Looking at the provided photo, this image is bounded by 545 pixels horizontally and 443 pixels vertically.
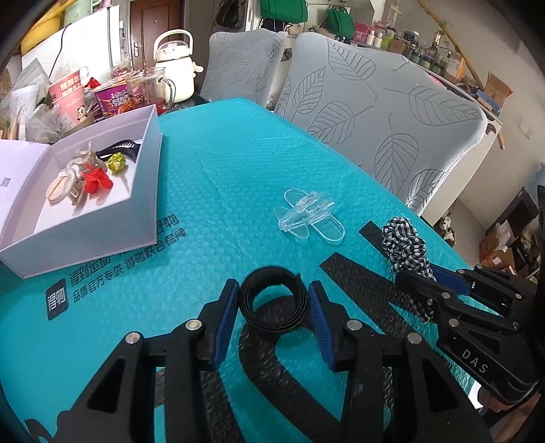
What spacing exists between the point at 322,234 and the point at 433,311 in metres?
0.119

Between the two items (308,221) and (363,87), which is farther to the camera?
(363,87)

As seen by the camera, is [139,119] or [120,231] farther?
[139,119]

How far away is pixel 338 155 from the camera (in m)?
0.263

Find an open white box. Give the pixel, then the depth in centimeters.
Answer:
(146,201), 16.3 centimeters

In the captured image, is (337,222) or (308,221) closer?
(308,221)

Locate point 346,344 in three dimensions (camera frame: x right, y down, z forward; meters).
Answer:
(0.029, 0.044, 0.069)

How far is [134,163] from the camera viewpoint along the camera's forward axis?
0.229 m

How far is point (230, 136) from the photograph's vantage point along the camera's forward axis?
11.12 inches

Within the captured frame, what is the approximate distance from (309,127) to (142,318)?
0.442m

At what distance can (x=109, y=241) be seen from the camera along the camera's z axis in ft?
0.469

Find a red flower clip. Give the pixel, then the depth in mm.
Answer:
[97,179], 183 mm

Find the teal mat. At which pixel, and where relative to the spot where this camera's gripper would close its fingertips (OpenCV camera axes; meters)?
[221, 177], offset (-0.056, -0.095, 0.097)

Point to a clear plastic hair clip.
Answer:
(308, 214)

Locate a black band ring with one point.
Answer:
(273, 302)

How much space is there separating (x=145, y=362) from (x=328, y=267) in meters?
0.152

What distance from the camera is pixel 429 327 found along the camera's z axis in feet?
0.452

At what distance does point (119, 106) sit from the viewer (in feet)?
0.995

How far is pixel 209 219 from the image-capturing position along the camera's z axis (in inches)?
7.48

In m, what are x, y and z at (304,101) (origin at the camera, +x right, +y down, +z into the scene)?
(0.074, -0.287, 0.396)

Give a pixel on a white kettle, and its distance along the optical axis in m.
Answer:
(174, 71), 0.327 m

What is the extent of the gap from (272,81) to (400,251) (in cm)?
62.4

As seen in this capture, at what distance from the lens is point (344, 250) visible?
0.185 metres
